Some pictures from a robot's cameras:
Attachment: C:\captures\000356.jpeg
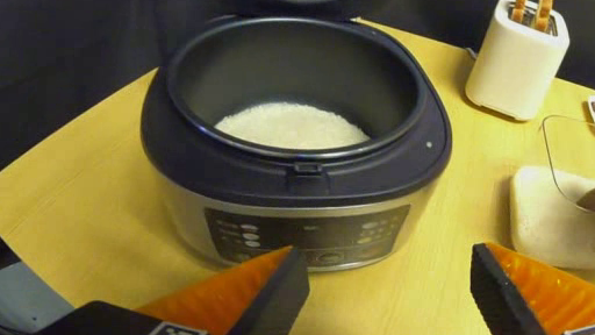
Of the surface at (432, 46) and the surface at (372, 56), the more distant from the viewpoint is the surface at (432, 46).
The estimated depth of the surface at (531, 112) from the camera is 50 cm.
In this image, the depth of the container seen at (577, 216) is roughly 28 cm.
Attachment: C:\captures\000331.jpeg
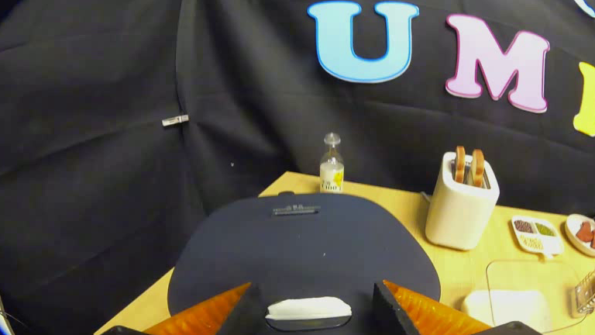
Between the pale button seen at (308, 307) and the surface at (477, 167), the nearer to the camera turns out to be the pale button seen at (308, 307).
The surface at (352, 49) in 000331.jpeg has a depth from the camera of 65 cm.
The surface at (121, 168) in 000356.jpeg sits 40 cm from the camera.
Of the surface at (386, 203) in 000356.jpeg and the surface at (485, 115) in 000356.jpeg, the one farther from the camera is the surface at (485, 115) in 000356.jpeg.
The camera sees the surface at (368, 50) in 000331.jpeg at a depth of 63 cm.
